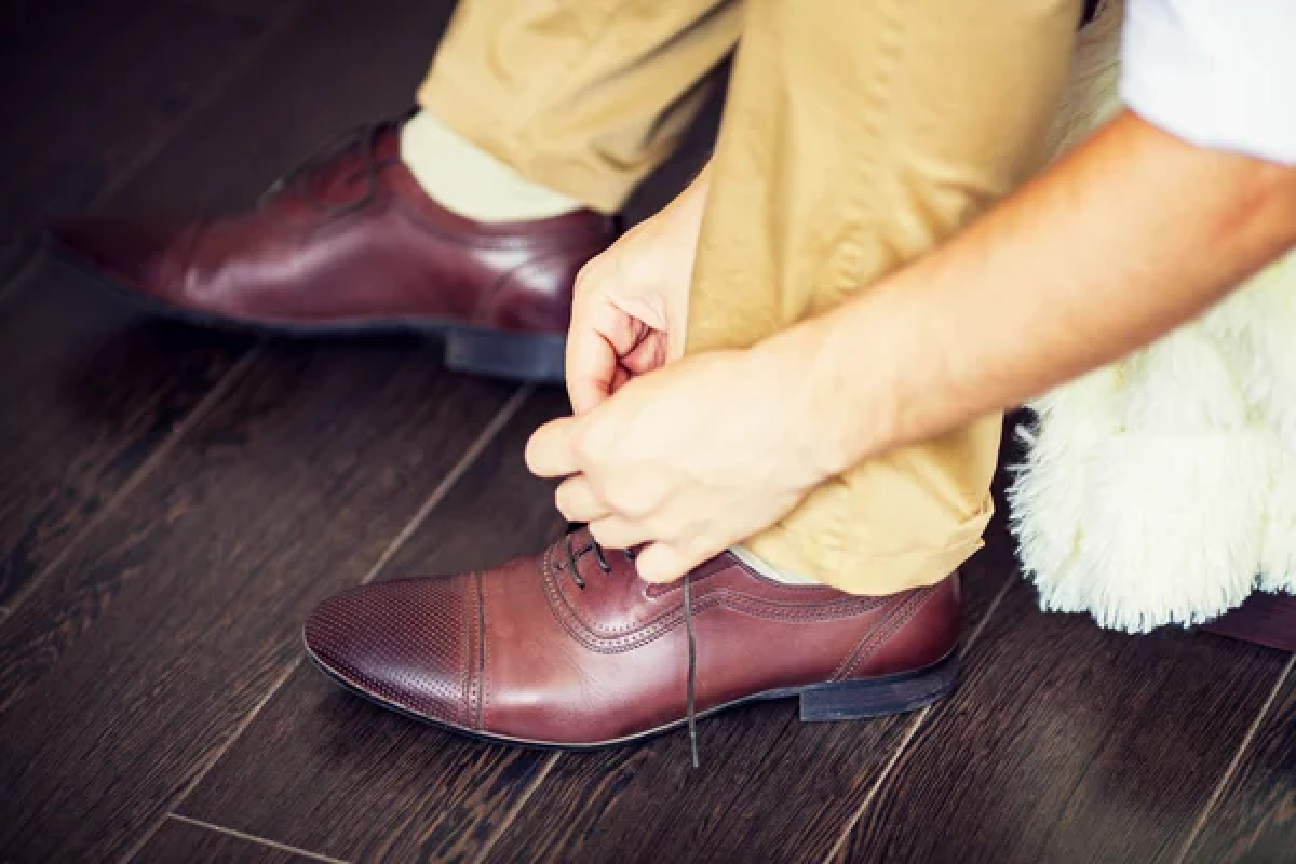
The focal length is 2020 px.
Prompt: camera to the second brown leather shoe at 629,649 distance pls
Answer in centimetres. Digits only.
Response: 90.5

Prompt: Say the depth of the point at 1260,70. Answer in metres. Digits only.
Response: 0.640

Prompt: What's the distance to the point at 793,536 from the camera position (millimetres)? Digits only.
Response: 831

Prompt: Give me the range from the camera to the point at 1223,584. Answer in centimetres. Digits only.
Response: 89.4

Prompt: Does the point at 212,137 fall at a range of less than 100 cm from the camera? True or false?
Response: false

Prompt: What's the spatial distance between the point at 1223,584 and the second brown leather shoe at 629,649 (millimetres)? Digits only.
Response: 265

